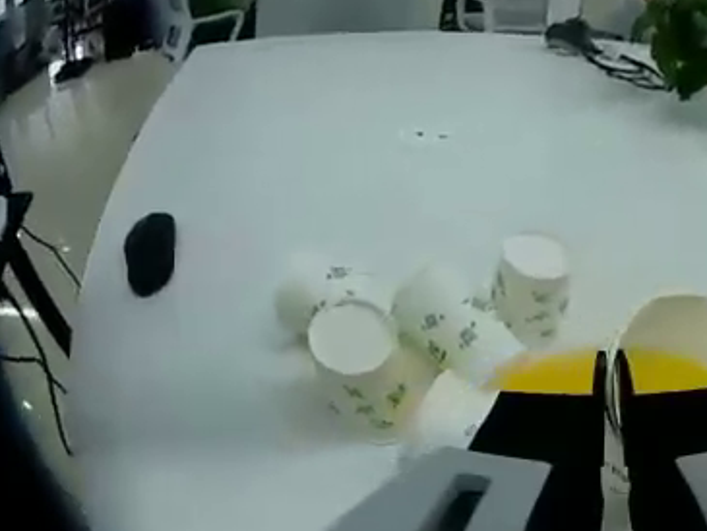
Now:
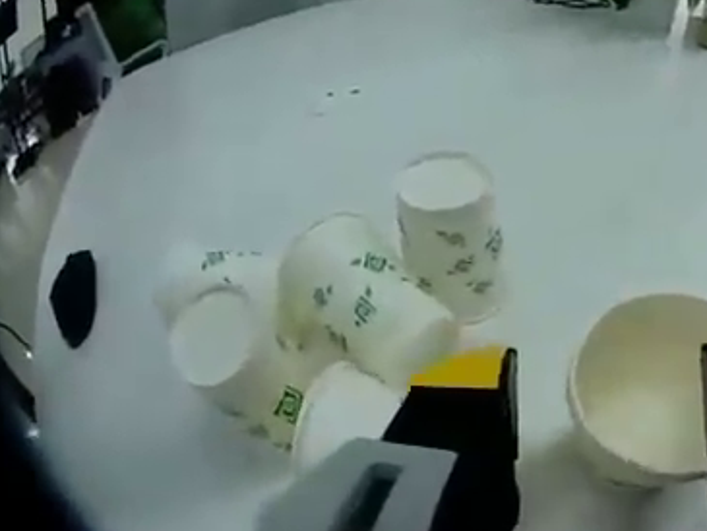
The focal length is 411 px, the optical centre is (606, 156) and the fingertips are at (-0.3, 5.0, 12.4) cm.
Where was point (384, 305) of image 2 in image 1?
[482, 335]
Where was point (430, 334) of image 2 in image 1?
[511, 362]
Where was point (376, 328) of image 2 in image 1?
[473, 351]
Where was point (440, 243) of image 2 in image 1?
[530, 299]
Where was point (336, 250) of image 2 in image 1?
[450, 290]
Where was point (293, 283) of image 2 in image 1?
[410, 307]
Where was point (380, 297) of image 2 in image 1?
[480, 330]
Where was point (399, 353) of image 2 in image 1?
[486, 370]
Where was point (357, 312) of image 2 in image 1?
[462, 338]
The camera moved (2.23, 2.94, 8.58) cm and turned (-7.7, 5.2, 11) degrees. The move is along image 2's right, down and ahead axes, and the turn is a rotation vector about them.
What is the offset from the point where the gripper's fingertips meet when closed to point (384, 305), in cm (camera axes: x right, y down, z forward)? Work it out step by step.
In image 1: (482, 335)
Lens distortion: too large to triangulate
Estimated depth ≈ 16.2 cm
Right of the camera ≈ -10.3 cm
Down from the camera ≈ 6.9 cm
Offset = (right, down, depth) - fingertips = (-10.3, 6.9, 16.2) - (-0.3, 5.0, 12.4) = (-10.0, 1.9, 3.8) cm
Between the fingers? no
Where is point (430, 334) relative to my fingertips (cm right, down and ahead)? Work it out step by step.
In image 1: (511, 362)
Lens distortion: too large to triangulate
Estimated depth ≈ 17.1 cm
Right of the camera ≈ -8.4 cm
Down from the camera ≈ 8.5 cm
Offset = (right, down, depth) - fingertips = (-8.4, 8.5, 17.1) - (-0.3, 5.0, 12.4) = (-8.1, 3.5, 4.7) cm
Between the fingers? no
